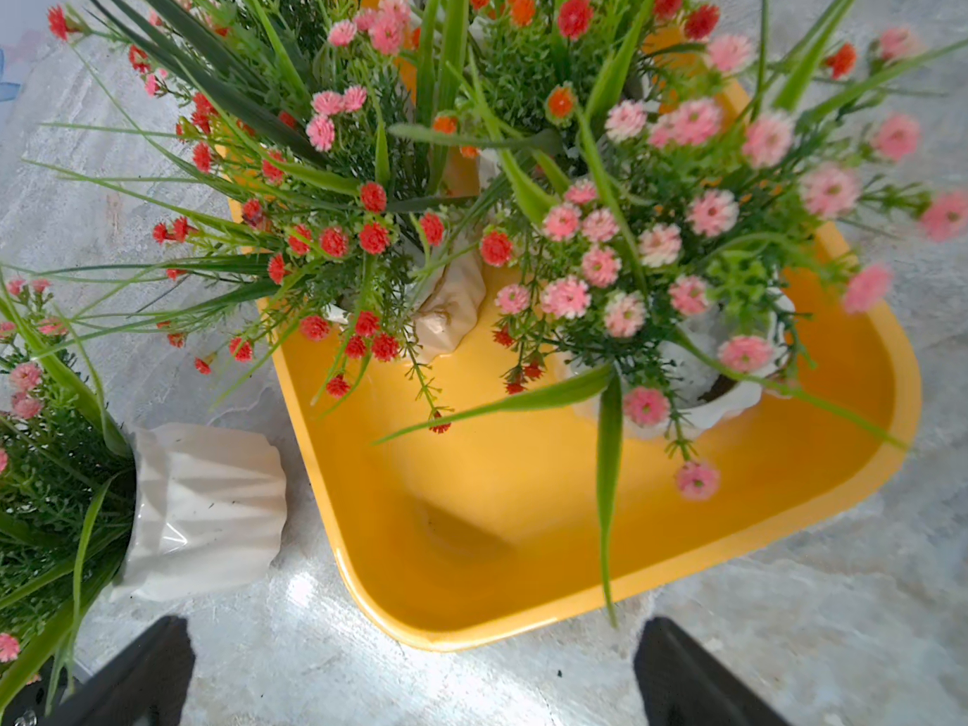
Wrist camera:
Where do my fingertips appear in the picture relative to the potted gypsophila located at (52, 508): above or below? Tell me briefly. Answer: The fingertips appear below the potted gypsophila located at (52, 508) in the picture.
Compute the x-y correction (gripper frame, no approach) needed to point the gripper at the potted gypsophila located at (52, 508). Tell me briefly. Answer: You'd move 7.0 inches left and 2.7 inches down.
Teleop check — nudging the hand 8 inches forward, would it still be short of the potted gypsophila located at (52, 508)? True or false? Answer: False.
